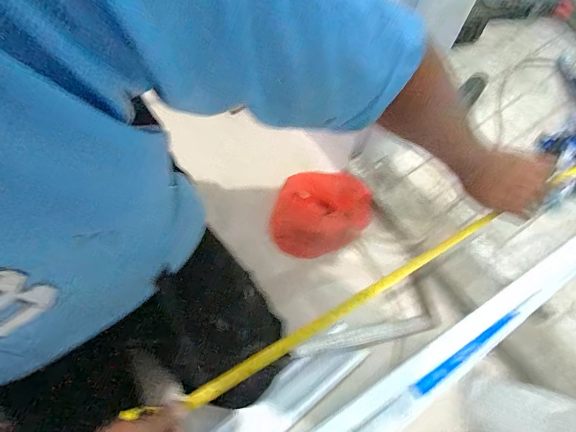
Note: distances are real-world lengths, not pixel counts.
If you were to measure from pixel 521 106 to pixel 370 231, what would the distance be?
0.562 m

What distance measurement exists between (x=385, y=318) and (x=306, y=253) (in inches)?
8.22

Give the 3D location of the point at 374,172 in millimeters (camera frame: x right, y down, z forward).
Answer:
(196, -99, 774)

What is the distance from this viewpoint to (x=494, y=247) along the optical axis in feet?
2.396

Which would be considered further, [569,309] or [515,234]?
[515,234]

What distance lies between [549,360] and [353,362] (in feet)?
1.156

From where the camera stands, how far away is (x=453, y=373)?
2.001 ft

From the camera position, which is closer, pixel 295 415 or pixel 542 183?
pixel 542 183

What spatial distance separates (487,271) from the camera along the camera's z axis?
704 millimetres

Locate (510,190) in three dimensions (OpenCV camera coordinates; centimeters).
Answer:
(30.9, -3.5, 47.3)

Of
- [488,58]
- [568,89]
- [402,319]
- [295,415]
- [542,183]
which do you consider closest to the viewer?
[542,183]

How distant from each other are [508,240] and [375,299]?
0.319 m

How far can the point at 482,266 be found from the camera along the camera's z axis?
0.705 meters

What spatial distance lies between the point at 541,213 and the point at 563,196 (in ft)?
0.207

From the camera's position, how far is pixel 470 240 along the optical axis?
72.0 cm

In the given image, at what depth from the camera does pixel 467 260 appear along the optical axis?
700mm

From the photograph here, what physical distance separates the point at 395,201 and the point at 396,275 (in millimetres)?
292

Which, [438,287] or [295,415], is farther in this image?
[438,287]

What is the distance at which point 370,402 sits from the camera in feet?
2.011

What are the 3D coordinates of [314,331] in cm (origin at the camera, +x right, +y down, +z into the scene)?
(3.7, 16.0, 47.5)

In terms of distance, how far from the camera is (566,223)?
76.2cm

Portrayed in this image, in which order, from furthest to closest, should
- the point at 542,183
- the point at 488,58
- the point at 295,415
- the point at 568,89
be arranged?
1. the point at 488,58
2. the point at 568,89
3. the point at 295,415
4. the point at 542,183

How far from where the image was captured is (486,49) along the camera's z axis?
3.347 ft
